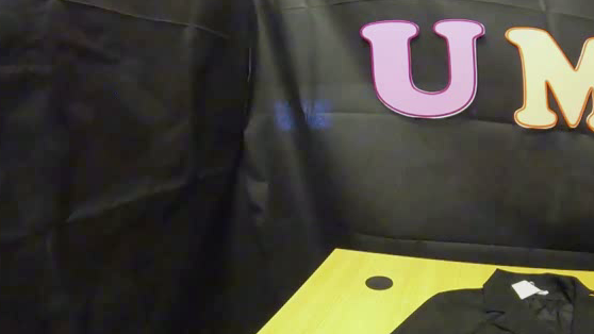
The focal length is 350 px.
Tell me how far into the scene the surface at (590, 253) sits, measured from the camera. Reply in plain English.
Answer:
In camera coordinates, the surface at (590, 253) has a depth of 552 millimetres.
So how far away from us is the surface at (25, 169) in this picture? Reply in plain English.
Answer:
The photo places the surface at (25, 169) at a depth of 324 millimetres.
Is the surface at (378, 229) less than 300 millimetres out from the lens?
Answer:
no
